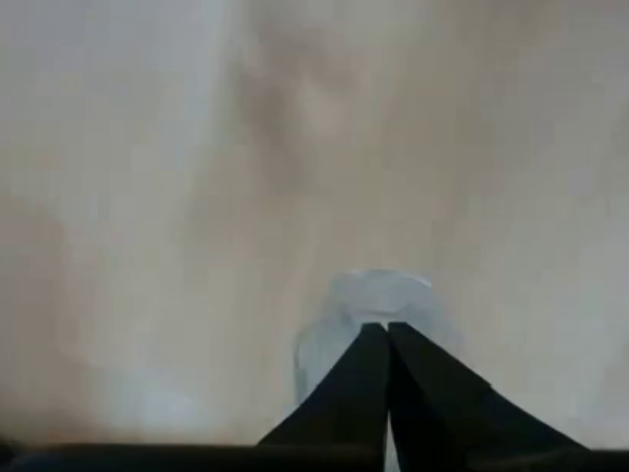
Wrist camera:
Measure pixel (513, 263) to pixel (172, 68), straight line. Give it in cm.

15.4 centimetres.

Distance from pixel (51, 245) to pixel (589, 135)? Give it in cm.

22.0 centimetres.

How much distance separates the camera from pixel (172, 68)? Give it in cm.

18.9 centimetres.

